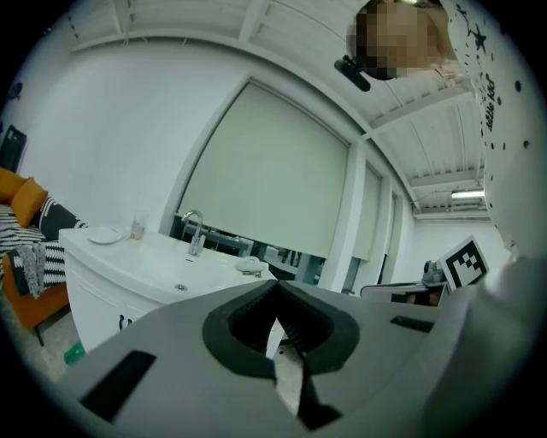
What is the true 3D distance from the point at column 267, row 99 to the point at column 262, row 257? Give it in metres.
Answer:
My estimate is 1.647 metres.
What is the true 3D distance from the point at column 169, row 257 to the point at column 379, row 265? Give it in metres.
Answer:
My estimate is 2.508 metres.
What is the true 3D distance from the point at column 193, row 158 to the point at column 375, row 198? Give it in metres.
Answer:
My estimate is 2.561 metres.
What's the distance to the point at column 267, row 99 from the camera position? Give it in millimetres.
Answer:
Close to 1110 millimetres.
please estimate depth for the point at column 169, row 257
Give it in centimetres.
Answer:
About 56.7 centimetres from the camera.
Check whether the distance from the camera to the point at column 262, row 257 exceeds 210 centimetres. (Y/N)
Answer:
N
